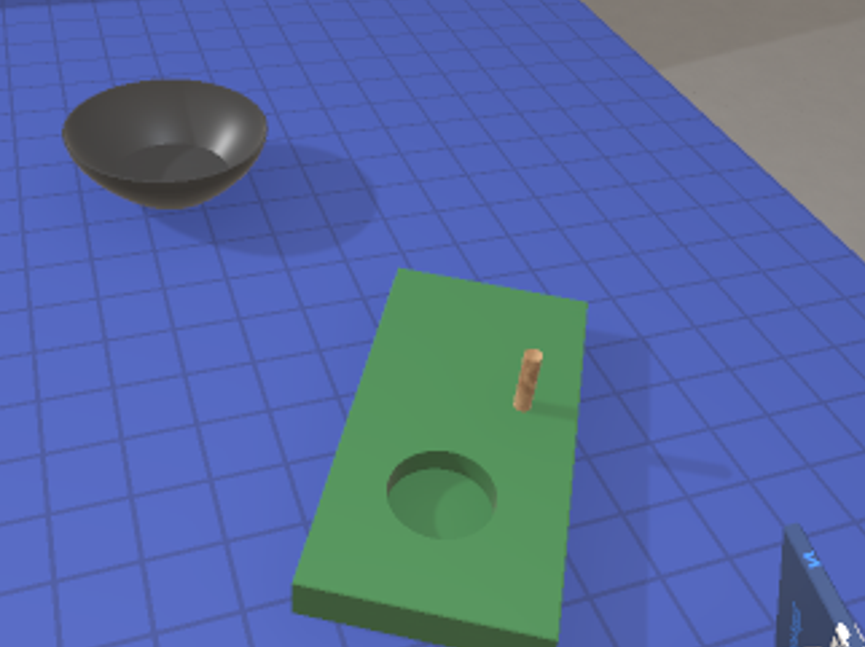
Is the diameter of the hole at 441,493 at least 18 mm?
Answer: Yes.
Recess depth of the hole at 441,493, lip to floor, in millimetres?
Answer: Around 10 mm.
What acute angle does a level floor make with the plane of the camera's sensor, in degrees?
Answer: Around 49°.
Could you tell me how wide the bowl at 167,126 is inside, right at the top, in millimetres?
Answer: Around 91 mm.
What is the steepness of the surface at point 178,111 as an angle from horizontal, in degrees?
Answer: Around 53°.
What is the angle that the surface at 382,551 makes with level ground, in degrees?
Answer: Around 0°.
